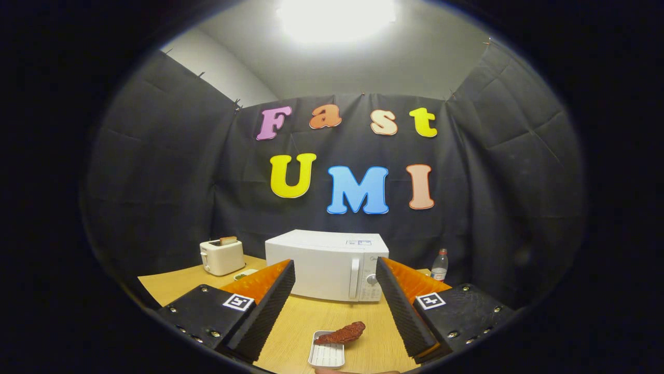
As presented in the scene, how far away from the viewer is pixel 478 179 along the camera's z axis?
0.758 metres

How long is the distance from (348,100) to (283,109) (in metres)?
0.509

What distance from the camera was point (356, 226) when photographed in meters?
0.910

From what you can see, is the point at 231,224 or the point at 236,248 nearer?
the point at 236,248

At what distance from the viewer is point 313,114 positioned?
1092 mm

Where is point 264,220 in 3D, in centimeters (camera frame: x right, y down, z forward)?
(-45.1, 19.1, 98.2)

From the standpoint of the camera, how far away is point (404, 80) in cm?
172.2

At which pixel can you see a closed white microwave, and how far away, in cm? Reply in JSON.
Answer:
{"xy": [327, 265], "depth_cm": 47.2}

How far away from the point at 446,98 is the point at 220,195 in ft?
6.751

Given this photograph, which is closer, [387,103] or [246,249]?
[246,249]

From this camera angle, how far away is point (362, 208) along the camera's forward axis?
0.927 metres

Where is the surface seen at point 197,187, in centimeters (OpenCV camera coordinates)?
(-93.8, -5.0, 86.2)

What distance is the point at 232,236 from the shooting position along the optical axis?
0.962 m

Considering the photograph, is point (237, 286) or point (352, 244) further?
point (352, 244)

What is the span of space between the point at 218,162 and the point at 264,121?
0.505 m

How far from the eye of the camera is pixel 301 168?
1013 millimetres

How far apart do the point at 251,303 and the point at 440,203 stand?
1035 mm

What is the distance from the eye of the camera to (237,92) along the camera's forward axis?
145.2 cm
